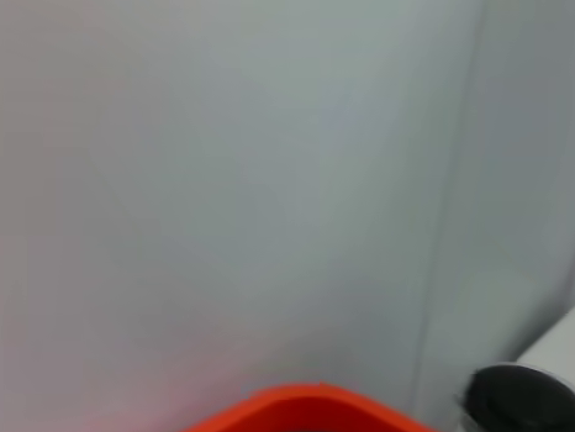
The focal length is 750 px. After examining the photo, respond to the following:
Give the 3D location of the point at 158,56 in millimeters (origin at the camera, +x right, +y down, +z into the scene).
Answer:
(-43, -54, 254)

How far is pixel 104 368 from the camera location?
287 millimetres

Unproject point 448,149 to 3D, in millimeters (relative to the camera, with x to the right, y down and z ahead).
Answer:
(97, -40, 448)

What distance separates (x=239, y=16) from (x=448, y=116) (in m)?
0.192

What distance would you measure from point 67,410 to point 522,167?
0.394 m

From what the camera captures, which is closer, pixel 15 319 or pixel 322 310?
pixel 15 319

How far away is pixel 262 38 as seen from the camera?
0.290m

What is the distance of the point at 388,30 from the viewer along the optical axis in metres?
0.354

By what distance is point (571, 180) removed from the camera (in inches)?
26.56

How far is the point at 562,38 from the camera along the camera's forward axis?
53.2 cm

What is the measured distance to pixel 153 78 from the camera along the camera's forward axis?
256 millimetres

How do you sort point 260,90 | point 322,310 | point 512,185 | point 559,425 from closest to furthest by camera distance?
1. point 260,90
2. point 322,310
3. point 559,425
4. point 512,185

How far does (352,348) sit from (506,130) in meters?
0.189

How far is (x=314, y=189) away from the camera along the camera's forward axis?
351mm

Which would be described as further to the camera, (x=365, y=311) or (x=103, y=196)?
(x=365, y=311)

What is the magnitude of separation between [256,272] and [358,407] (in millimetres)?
80

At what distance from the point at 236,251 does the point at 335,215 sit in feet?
0.231

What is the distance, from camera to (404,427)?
33.9 centimetres

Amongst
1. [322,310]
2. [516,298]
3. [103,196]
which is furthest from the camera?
[516,298]

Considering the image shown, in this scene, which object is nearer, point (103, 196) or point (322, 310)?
point (103, 196)

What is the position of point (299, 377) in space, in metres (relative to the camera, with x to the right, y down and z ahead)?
(0.006, 0.086, 0.400)

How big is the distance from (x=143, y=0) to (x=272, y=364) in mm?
200

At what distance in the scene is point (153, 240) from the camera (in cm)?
28.3
